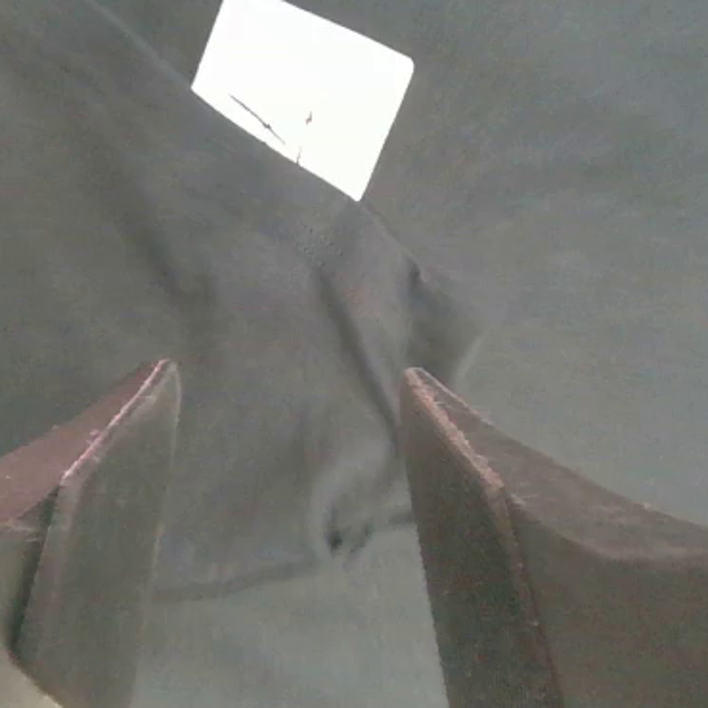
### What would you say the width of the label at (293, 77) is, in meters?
0.034 meters

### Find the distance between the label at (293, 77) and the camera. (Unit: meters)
0.187 meters

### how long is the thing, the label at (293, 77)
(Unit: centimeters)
5.1 centimeters

